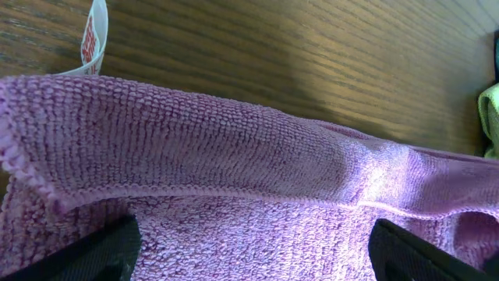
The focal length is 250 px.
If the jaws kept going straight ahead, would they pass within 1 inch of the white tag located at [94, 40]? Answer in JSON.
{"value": false}
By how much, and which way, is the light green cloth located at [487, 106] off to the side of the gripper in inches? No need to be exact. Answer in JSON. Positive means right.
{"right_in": 10}
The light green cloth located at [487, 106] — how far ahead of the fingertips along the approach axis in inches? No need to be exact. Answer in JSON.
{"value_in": 7}
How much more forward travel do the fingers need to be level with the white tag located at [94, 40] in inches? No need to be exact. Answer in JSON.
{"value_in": 1}
